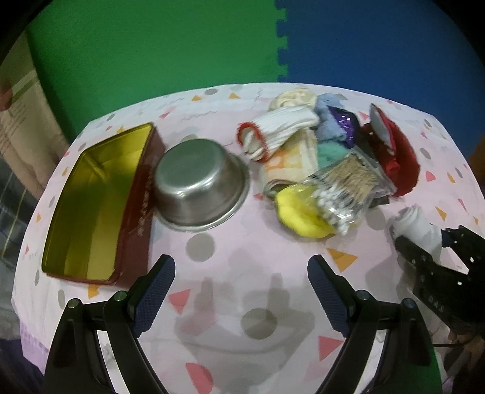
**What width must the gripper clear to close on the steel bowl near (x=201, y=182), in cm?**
11.1 centimetres

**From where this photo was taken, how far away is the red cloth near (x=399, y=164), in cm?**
15.3 centimetres

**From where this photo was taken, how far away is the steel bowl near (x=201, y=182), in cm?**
18.2 centimetres

